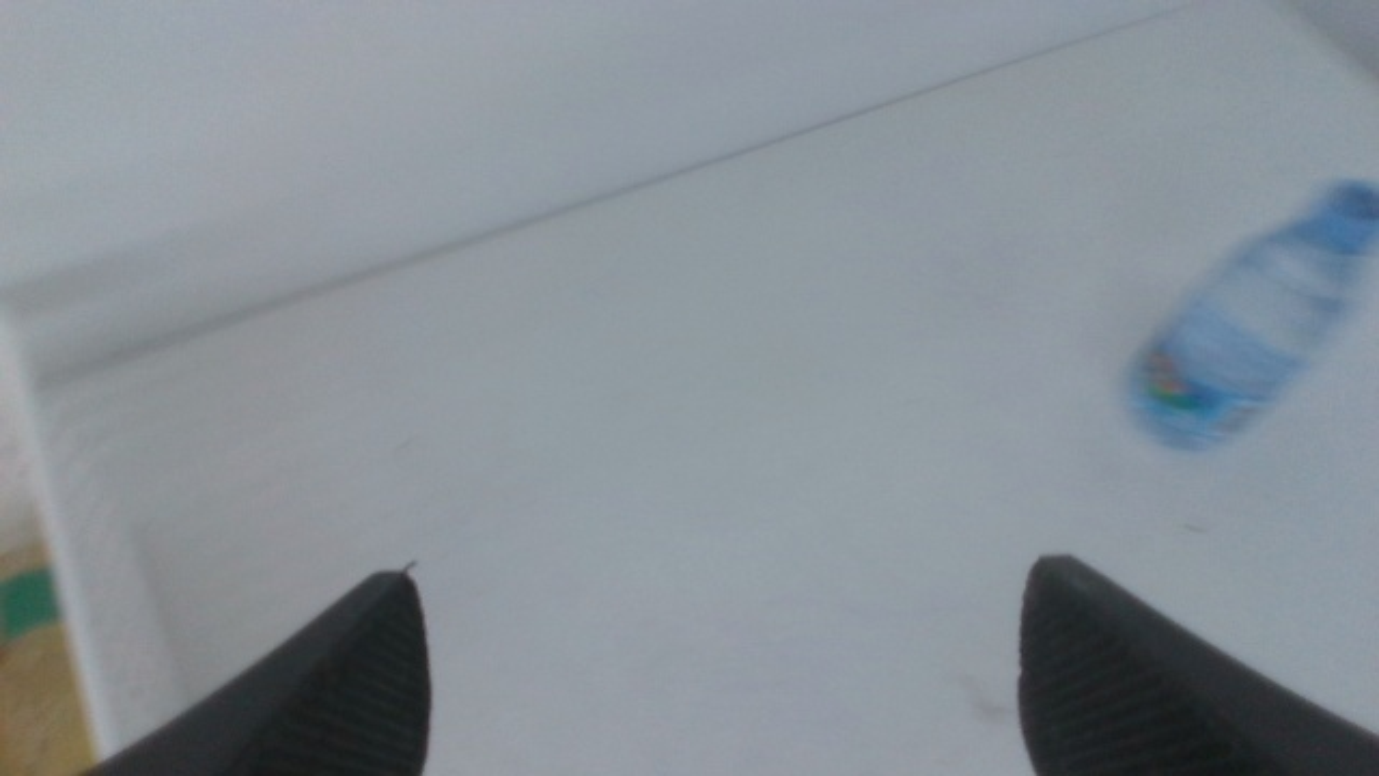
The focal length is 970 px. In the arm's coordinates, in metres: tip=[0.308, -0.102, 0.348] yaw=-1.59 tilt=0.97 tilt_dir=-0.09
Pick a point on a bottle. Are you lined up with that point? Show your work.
Bottle: at (1248, 313)
Where the gripper would land if lowered vertically: below the picture
Error right in the picture ≈ 0.267 m
Error up in the picture ≈ 0.227 m
Picture right, in the arm's axes = (cos(yaw), sin(yaw)) = (cos(-1.59), sin(-1.59)) = (-0.019, -1.000)
Picture up, in the arm's axes = (-sin(yaw), cos(yaw)) = (1.000, -0.019)
Move = error right · picture right + error up · picture up = 0.267 · (-0.019, -1.000) + 0.227 · (1.000, -0.019) = (0.222, -0.271) m
New position = tip + move = (0.308, -0.102) + (0.222, -0.271) = (0.530, -0.373) m
Length of the move = √(0.222² + (-0.271)²) = 0.350 m
Lined up (within 0.02 m)? 0.350 ≥ 0.02, so no
